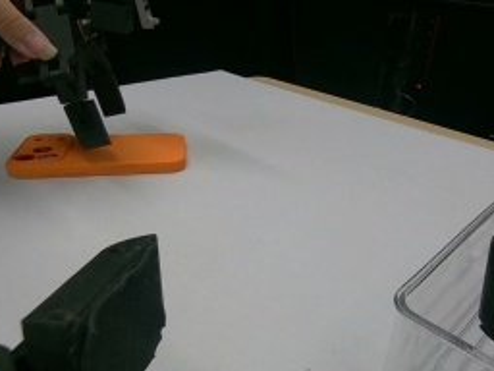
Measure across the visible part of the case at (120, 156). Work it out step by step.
Physical size: about 15.0 cm
Opposite edges: (12, 156), (186, 156)
Size in pixels = 186 - 12 = 174 px
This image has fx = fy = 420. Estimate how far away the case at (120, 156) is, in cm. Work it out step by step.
Depth = focal length * physical size / size in pixels = 420 * 15.0 / 174 = 36.2 cm
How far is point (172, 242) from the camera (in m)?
0.292
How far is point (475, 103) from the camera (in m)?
1.868
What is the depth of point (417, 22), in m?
1.910
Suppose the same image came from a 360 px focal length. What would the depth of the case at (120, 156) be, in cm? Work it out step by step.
Depth = focal length * physical size / size in pixels = 360 * 15.0 / 174 = 31.0 cm
